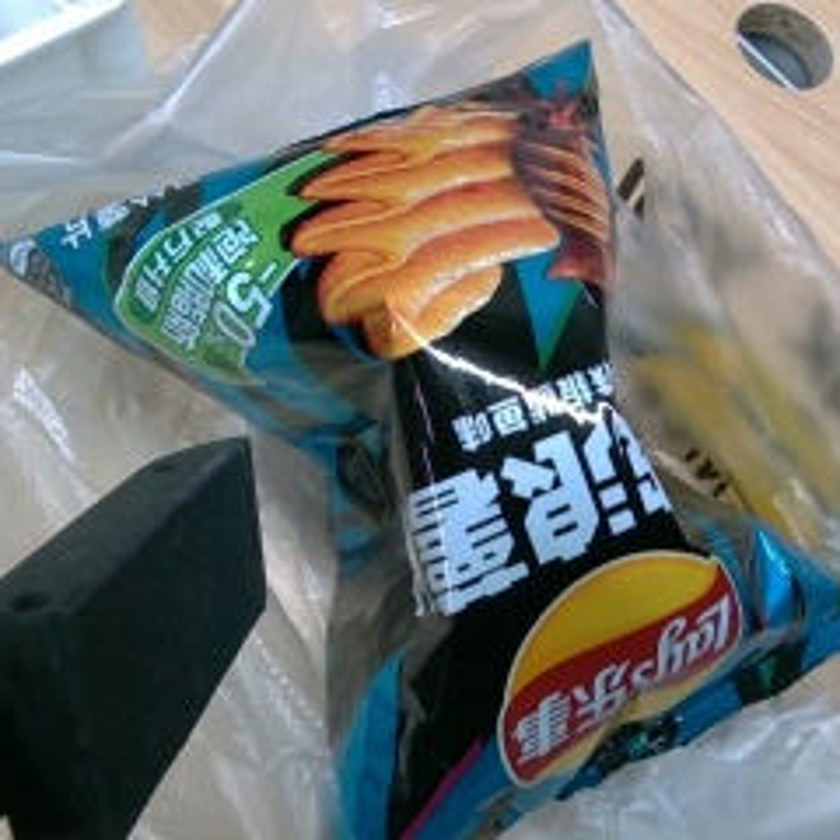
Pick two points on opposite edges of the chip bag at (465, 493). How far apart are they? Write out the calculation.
Real size ≈ 16.4 cm
Opposite edges: (289, 147), (608, 774)
Apparent size = √((608 - 289)² + (774 - 147)²) = 703 px
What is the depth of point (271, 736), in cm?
21.4
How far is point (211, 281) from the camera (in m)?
0.156
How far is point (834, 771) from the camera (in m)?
0.190
